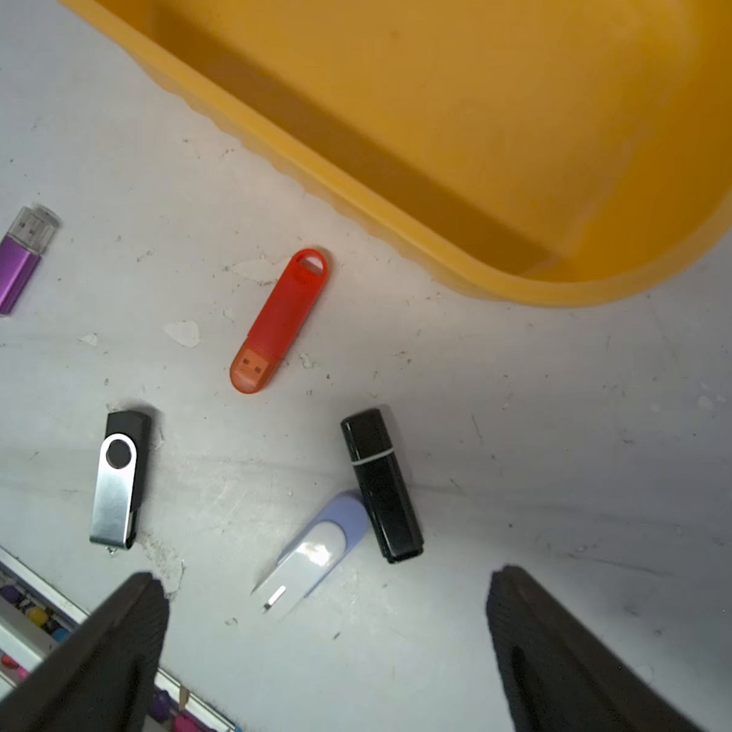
**Question:** Give the two-axis move, ignoring depth, that centers the gripper on the flash drives.
A: left 1.8 centimetres and up 2.5 centimetres
B: left 1.8 centimetres and down 2.5 centimetres
**Answer:** A

**Question:** how much further does the gripper need to advance to be level with the flash drives
A: 6.7 centimetres
B: 15.2 centimetres
C: 10.0 centimetres
**Answer:** C

